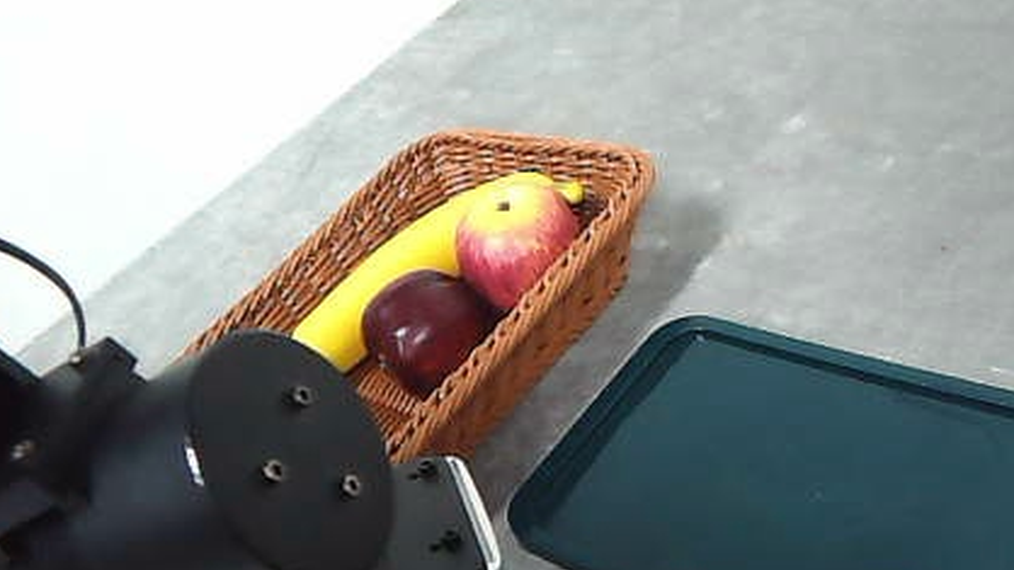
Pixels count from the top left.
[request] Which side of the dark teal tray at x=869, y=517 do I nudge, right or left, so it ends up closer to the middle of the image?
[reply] right
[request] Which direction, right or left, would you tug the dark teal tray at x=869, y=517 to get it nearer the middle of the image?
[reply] left
